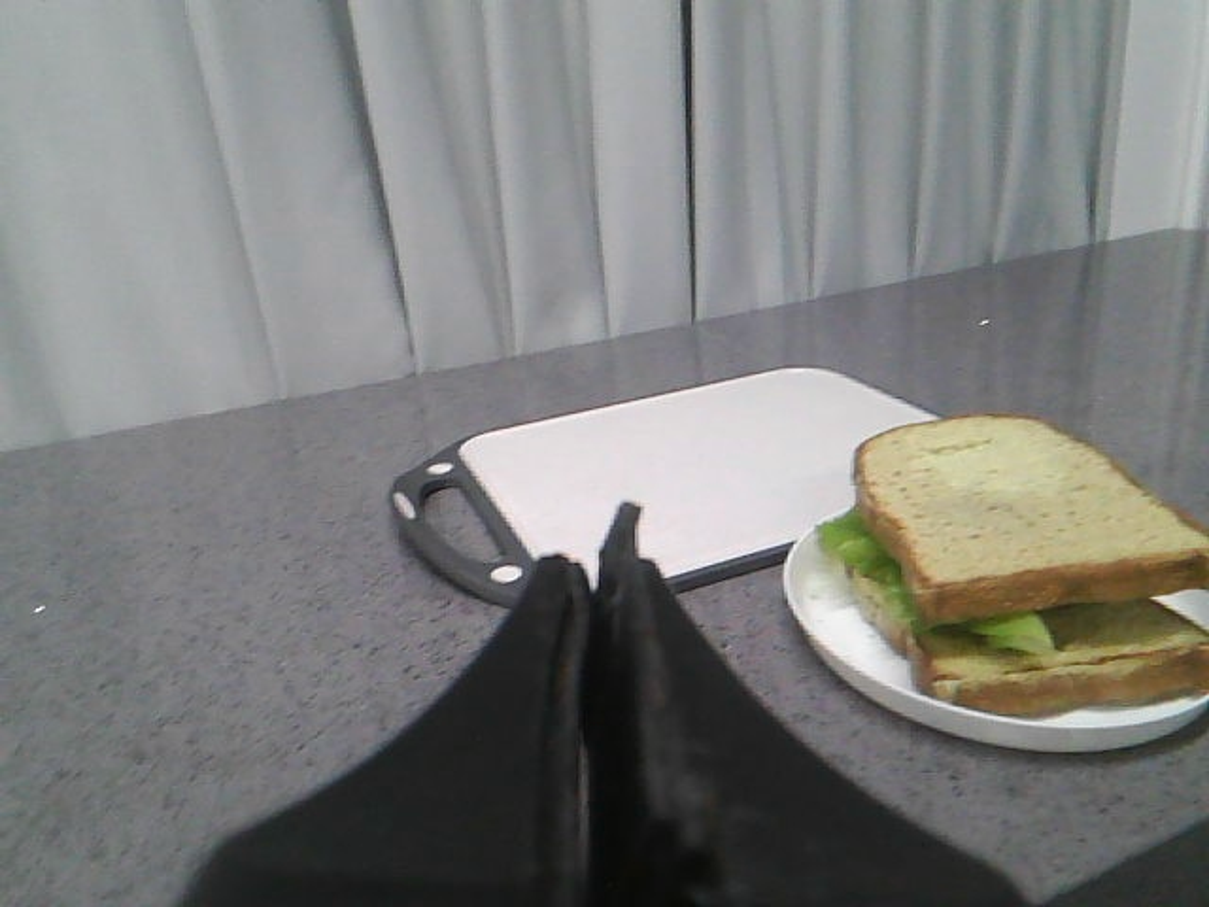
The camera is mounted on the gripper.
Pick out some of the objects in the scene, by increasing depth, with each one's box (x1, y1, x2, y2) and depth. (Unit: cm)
- sandwich: [816, 414, 1209, 716], 34.6 cm
- white plate: [782, 533, 1209, 752], 44.5 cm
- white cutting board: [457, 368, 933, 580], 57.0 cm

